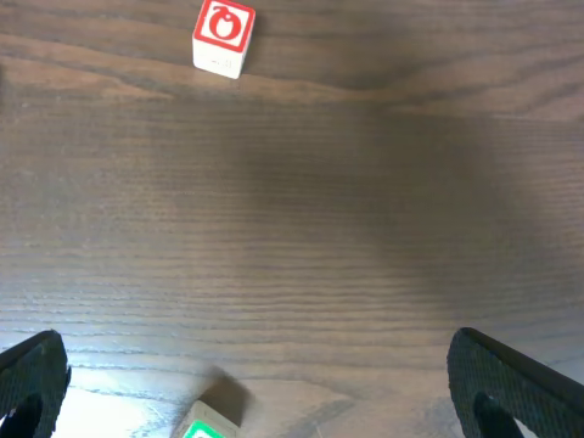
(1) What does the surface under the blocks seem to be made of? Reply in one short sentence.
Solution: It seems to be made of wood.
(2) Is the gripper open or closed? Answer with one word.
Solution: Open
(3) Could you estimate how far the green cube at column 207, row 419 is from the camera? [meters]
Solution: Measured from the camera, the green cube at column 207, row 419 is 0.195 m away.
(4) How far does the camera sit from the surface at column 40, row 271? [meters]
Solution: The surface at column 40, row 271 is at a depth of 0.206 m.
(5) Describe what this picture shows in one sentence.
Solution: A gripper's two dark fingers are above a brown wood-grain surface, with a red and white block near the top and a partly visible block with a green face at the bottom.
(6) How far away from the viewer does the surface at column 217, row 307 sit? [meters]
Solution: The surface at column 217, row 307 sits 0.225 m from the camera.
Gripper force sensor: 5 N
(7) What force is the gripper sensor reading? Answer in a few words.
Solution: 5 N
